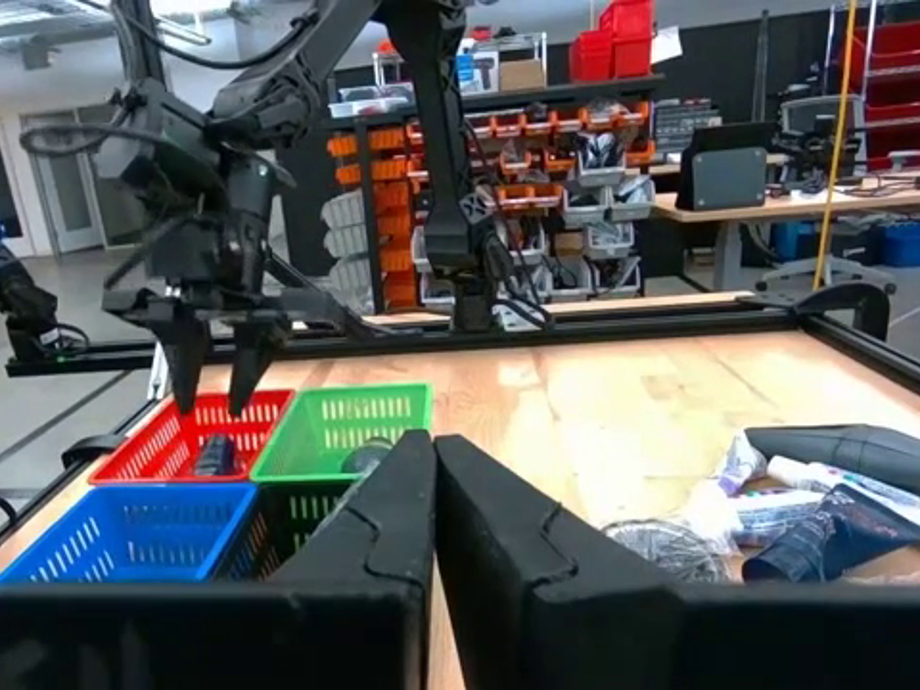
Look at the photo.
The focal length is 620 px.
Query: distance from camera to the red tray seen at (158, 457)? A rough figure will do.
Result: 50 centimeters
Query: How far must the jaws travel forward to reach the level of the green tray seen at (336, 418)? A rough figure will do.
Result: 37 centimeters
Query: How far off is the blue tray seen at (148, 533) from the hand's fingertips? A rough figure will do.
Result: 35 centimeters
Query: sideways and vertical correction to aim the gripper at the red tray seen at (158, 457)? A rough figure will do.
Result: 18 centimeters left, 20 centimeters down
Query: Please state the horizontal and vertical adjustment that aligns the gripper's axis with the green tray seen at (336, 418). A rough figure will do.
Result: 4 centimeters left, 19 centimeters down
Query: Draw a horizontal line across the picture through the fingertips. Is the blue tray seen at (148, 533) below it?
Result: yes
